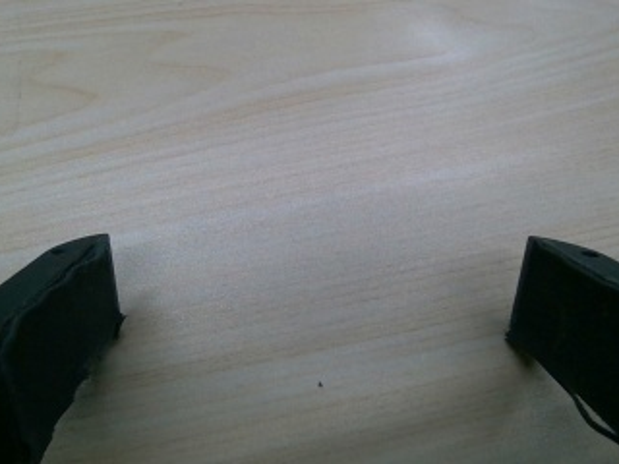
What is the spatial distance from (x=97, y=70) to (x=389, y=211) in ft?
0.334

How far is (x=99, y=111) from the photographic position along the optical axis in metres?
0.121

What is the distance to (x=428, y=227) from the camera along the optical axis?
111 mm

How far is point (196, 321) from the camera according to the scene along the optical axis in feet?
0.314

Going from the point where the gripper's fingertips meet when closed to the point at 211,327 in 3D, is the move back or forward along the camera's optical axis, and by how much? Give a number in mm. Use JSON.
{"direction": "back", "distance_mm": 18}

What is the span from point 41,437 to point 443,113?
0.126 metres

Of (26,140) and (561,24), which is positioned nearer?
(26,140)

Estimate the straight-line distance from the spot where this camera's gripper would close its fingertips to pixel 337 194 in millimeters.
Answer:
18

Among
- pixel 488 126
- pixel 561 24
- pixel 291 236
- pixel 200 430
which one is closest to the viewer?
pixel 200 430

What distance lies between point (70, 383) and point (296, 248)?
0.190 ft

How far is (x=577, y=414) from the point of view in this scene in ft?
0.307

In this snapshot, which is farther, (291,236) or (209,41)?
(209,41)

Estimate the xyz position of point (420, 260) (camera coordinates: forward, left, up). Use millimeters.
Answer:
(107, -27, -7)

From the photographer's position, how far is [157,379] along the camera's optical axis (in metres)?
0.089

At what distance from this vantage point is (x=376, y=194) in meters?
0.115

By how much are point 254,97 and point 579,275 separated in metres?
0.095

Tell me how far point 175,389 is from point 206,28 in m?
0.117

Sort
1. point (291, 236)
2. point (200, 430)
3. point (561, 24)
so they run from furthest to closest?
point (561, 24) → point (291, 236) → point (200, 430)

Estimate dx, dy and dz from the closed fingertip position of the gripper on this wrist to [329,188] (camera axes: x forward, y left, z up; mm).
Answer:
(2, -4, 18)

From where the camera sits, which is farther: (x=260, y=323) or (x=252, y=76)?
(x=252, y=76)

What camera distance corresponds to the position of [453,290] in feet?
0.341

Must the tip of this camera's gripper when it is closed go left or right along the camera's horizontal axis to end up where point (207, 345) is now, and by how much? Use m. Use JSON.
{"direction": "left", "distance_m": 0.024}

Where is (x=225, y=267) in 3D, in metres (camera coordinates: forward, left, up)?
(0.102, 0.021, -0.009)

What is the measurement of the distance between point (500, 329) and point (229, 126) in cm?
8.9

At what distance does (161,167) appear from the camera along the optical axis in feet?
0.374

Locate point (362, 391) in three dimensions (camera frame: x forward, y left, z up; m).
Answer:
(0.092, -0.011, -0.035)

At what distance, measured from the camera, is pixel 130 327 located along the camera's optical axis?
0.309 ft
